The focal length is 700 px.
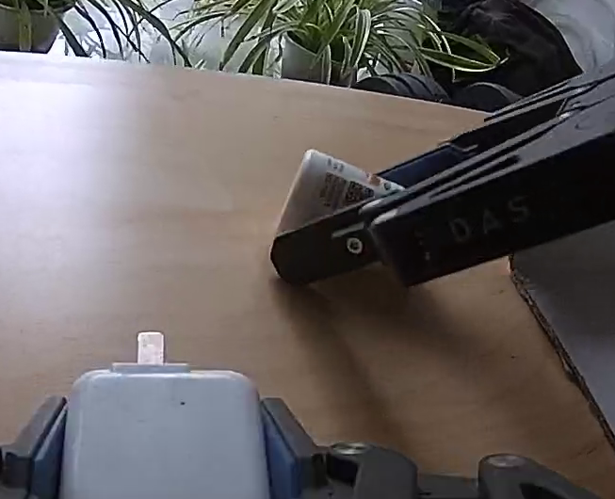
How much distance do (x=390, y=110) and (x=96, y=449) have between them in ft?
1.03

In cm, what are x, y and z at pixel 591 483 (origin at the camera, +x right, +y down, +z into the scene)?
(10.2, 7.9, 22.3)

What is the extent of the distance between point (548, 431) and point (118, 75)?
0.805 ft

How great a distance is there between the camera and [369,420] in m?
0.21

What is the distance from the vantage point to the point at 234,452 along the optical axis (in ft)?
0.41

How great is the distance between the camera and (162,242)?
0.24m

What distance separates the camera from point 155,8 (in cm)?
116.2

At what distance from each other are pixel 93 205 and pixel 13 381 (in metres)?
0.09

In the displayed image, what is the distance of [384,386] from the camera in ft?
0.74

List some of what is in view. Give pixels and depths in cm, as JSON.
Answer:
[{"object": "small white plastic charger cube", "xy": [169, 484], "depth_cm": 11.8}, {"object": "bottle", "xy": [324, 187], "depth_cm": 23.8}]

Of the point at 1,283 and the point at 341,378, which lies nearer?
the point at 1,283

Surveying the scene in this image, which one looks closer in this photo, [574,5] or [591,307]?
[591,307]

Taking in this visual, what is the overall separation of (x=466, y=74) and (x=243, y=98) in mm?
1035

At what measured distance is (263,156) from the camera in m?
0.31

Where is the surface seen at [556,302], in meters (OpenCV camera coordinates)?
(0.110, 0.022, 0.295)

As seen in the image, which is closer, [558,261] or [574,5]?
[558,261]

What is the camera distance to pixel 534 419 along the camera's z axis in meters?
0.24

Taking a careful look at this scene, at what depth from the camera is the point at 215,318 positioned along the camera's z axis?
22.2cm
